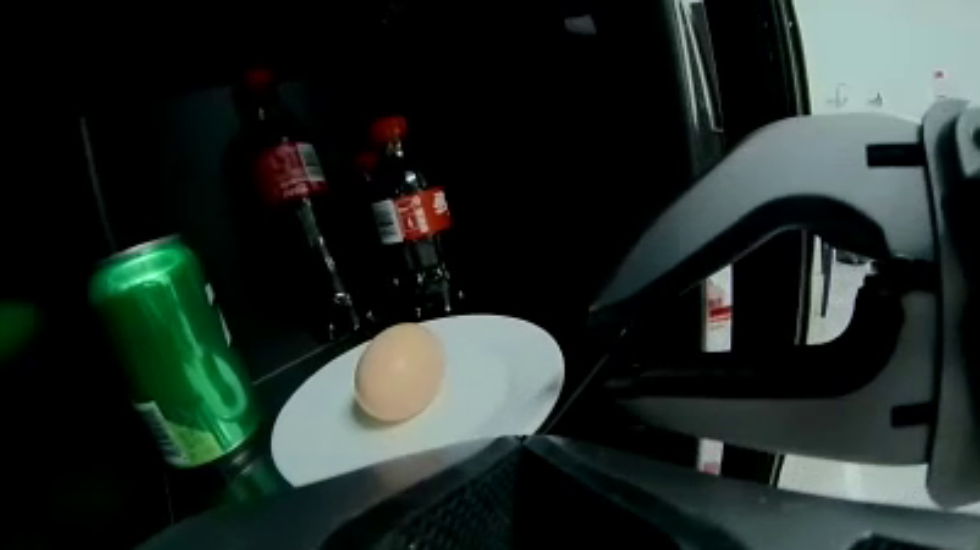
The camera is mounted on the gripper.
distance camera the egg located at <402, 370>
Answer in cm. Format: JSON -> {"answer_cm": 17.1}
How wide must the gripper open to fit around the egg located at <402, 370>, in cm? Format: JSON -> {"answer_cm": 4.4}
